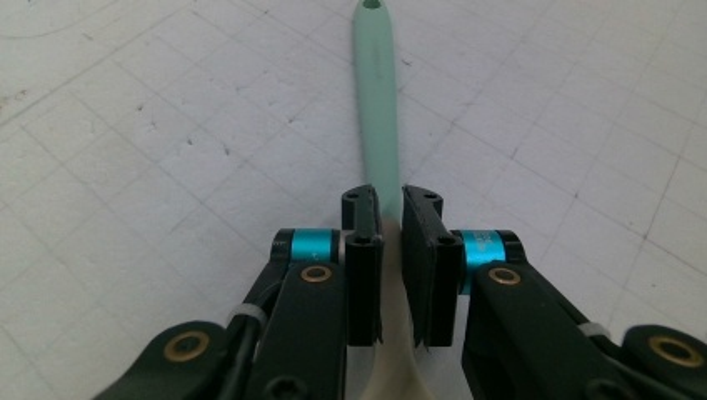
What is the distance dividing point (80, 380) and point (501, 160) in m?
0.140

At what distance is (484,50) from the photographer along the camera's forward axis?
0.149 metres

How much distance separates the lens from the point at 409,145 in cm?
12.7

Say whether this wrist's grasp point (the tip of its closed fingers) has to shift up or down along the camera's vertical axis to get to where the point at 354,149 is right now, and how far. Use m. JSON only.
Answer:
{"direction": "up", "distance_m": 0.024}

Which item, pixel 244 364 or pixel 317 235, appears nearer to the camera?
pixel 244 364

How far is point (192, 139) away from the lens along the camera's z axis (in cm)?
12.6

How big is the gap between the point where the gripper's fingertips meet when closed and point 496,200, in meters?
0.038

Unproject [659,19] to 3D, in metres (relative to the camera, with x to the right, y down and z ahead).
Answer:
(0.138, -0.080, 0.161)

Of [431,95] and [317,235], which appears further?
[431,95]

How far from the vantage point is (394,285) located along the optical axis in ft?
0.297

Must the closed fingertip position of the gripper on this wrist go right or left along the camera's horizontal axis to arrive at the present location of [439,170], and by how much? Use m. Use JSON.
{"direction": "right", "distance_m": 0.019}

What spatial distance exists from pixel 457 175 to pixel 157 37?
133 mm

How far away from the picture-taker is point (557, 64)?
14.7 centimetres

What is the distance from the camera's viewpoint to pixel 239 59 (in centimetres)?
14.4

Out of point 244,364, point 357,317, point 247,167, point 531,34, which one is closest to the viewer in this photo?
point 244,364

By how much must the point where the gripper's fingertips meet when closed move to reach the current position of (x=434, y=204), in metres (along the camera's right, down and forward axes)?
(0.009, -0.005, -0.024)

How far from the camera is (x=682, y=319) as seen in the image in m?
0.104

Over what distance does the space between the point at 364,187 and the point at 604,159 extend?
93 millimetres

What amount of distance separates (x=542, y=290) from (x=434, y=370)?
0.034m

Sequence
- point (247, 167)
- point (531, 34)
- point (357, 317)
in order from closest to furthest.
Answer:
point (357, 317) < point (247, 167) < point (531, 34)

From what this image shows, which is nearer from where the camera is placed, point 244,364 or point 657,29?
point 244,364

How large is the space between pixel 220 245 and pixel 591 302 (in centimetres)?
11.1

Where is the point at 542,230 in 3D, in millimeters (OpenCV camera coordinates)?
(61, 10, 114)

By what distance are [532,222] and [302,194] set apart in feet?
0.245

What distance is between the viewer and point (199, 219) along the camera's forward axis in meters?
0.113

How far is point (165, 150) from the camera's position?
0.124 m

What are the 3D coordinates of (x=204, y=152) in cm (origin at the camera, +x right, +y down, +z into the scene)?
(-5.1, -1.6, 12.4)
